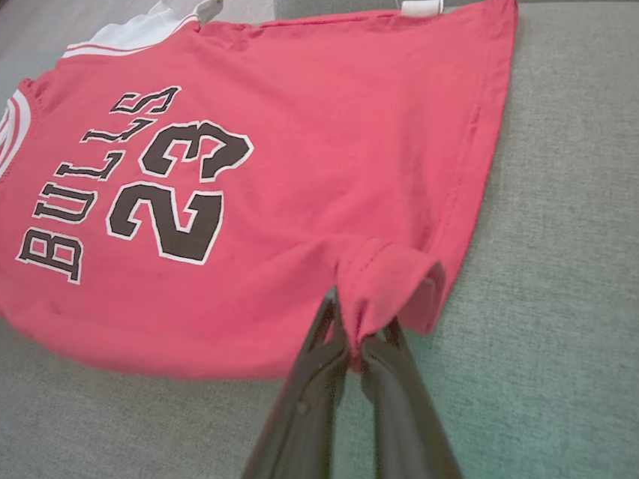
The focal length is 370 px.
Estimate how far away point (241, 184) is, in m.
0.205
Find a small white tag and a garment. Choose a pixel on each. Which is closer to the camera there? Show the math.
Small white tag: at (427, 7), depth ≈ 24.8 cm
Garment: at (233, 166), depth ≈ 21.2 cm
Depths: 21.2 < 24.8
Closer to the camera: garment
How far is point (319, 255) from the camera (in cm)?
16.5
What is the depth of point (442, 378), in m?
0.149
